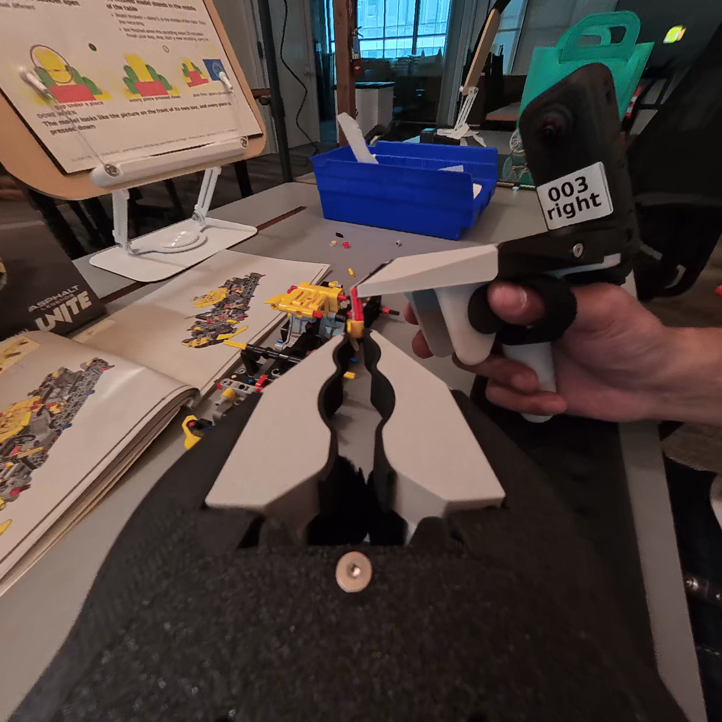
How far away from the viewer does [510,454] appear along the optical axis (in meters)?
0.075

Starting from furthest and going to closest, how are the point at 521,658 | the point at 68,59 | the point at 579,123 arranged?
the point at 68,59, the point at 579,123, the point at 521,658

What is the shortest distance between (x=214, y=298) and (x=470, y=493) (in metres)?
0.397

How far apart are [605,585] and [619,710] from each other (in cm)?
1.8

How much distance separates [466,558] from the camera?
51 millimetres

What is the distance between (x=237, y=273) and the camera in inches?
17.12

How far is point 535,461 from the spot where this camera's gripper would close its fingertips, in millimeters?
143

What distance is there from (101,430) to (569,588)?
292mm

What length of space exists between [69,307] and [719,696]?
58.9 centimetres

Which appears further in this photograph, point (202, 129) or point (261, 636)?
point (202, 129)

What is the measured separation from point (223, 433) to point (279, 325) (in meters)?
0.279

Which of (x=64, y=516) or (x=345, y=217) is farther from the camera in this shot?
(x=345, y=217)

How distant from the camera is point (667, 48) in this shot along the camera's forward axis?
3.629m

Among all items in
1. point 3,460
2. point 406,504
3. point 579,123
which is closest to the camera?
point 406,504

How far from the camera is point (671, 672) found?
0.142 meters

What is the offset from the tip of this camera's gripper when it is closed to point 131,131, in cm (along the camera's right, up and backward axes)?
(-26.3, 24.9, -19.5)

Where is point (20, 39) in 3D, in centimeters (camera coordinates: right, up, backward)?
(-31.8, 30.0, -28.3)

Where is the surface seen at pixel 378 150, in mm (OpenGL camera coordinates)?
(38, 455, -656)

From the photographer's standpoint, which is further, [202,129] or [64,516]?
[202,129]

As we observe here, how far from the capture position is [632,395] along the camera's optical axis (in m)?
0.186

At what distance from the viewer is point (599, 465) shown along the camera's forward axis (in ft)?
0.624

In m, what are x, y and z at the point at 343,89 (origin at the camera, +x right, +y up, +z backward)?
(-0.205, 3.256, -3.631)

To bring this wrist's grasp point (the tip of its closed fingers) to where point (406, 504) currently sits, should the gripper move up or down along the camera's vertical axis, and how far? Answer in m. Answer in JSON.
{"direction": "down", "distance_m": 0.048}

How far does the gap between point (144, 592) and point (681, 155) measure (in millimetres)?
1437

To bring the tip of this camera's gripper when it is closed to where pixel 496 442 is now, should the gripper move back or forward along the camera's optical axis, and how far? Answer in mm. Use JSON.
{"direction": "back", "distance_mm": 74}

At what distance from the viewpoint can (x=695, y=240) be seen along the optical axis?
2.698 feet

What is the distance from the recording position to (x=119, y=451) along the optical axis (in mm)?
212
